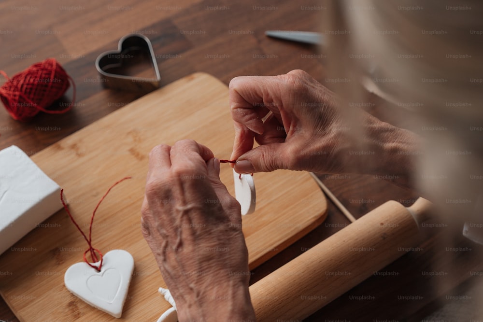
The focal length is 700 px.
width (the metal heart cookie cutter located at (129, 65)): 6.7 cm.
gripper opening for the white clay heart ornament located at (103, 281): 5.9 cm.
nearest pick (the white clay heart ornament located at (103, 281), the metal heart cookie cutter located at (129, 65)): The white clay heart ornament.
